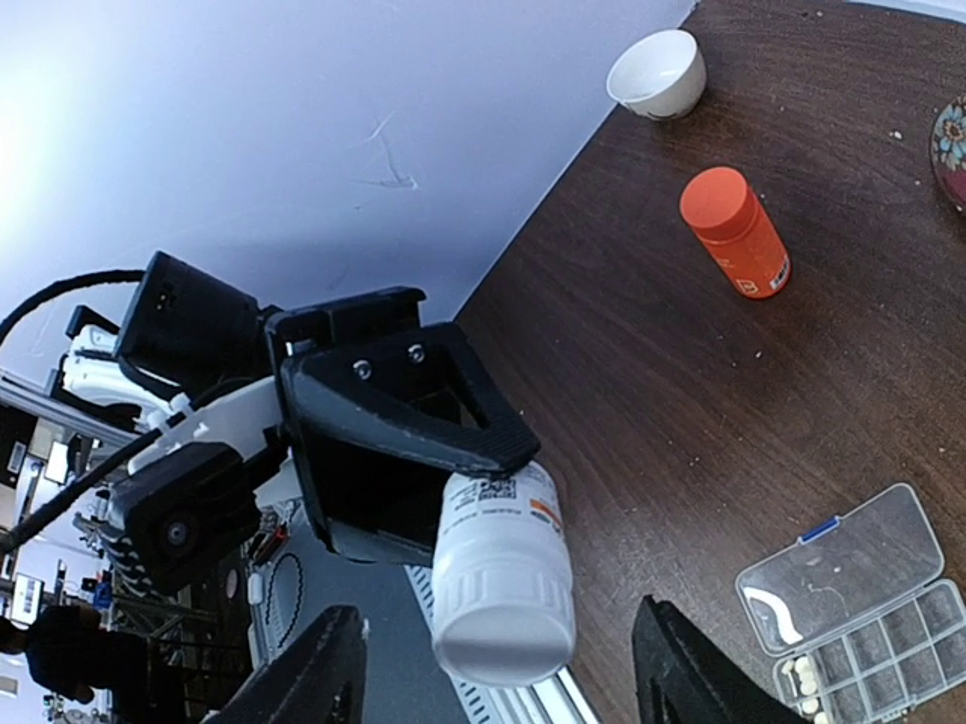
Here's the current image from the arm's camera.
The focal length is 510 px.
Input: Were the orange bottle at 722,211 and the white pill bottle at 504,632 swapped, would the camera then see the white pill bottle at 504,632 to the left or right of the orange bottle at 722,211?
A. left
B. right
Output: B
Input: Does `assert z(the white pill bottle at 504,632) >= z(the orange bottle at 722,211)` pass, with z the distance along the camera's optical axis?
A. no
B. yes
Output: A
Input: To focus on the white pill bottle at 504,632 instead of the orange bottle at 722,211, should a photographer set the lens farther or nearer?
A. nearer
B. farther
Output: A
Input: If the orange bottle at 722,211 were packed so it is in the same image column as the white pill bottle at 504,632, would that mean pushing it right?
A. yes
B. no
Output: B
